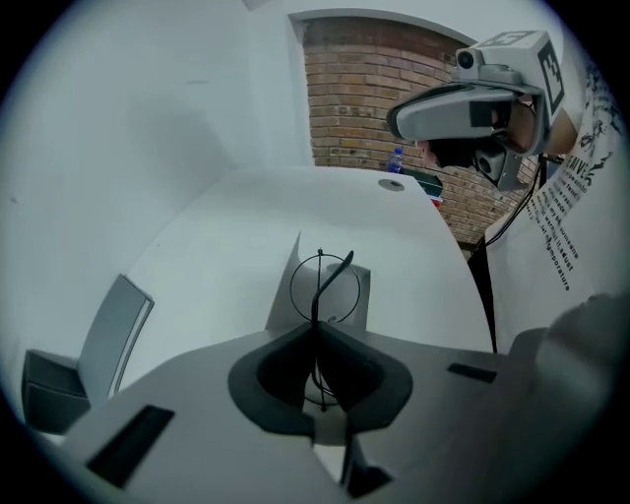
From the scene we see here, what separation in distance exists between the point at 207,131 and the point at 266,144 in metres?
0.399

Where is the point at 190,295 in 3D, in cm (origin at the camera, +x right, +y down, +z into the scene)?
(-17.7, 6.6, 17.1)

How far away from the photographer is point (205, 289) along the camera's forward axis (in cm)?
17.9

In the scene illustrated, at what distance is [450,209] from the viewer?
39.31 inches

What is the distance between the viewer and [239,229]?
0.255 meters

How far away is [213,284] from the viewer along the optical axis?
0.184 meters

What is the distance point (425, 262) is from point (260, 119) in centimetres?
87.0

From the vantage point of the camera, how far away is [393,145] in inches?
30.40

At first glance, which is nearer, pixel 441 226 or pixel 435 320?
pixel 435 320

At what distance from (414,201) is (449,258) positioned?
0.168 meters

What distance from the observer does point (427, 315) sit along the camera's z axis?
0.146 meters

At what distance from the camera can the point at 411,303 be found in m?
0.158

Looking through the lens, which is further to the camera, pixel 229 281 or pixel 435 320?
pixel 229 281

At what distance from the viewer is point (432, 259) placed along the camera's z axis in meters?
0.197

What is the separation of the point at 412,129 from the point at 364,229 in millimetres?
171

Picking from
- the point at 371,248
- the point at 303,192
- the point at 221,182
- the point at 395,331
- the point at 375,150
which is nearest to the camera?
the point at 395,331

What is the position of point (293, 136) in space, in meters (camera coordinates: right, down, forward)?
(-0.107, -0.586, 0.654)
